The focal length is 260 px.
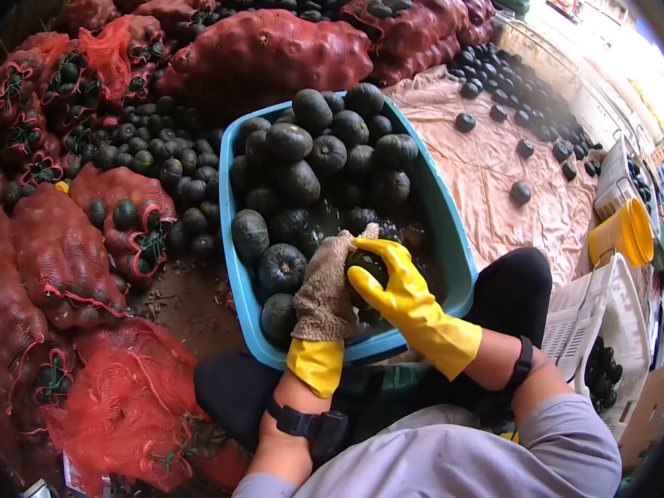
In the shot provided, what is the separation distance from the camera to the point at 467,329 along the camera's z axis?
296 millimetres

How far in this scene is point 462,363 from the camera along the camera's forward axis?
0.28 meters

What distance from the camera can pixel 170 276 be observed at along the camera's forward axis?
2.490ft

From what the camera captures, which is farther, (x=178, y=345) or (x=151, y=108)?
(x=151, y=108)

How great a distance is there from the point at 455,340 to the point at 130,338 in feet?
2.91

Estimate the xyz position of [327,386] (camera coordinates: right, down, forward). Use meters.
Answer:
(-0.005, 0.188, 0.315)

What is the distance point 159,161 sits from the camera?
0.73m

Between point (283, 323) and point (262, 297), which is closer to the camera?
point (283, 323)

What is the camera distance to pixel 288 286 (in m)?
0.48

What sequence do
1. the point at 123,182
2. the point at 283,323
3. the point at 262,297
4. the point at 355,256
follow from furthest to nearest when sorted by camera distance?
the point at 123,182
the point at 262,297
the point at 283,323
the point at 355,256

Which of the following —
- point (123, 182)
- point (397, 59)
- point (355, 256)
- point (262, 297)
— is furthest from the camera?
point (397, 59)

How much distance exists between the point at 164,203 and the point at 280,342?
620 mm

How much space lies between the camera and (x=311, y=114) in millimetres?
473

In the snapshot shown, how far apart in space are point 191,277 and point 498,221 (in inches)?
43.54

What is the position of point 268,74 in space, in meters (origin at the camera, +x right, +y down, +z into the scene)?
(-0.232, -0.661, 0.777)

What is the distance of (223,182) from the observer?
504mm

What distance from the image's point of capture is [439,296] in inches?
20.12

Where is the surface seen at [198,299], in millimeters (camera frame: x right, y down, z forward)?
(-433, 166, 742)

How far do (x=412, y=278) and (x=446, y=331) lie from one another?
0.277ft

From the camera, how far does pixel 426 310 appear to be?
0.31 meters

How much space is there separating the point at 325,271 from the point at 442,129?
2.971ft

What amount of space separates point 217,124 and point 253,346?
3.155 feet

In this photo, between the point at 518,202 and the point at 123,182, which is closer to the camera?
the point at 123,182
